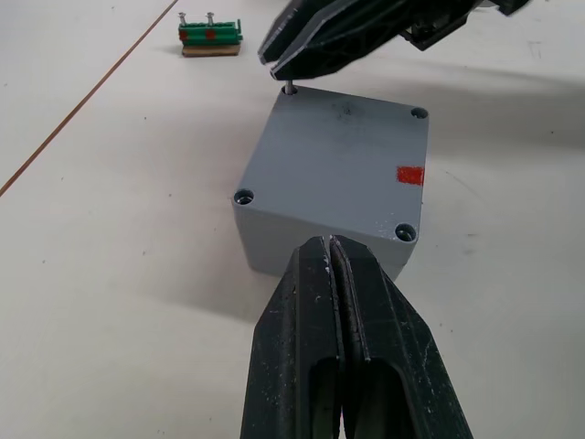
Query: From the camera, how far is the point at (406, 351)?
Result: About 6.0 centimetres.
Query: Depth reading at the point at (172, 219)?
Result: The point at (172, 219) sits about 19.0 centimetres away.
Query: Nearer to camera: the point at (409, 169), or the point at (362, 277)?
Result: The nearer one is the point at (362, 277).
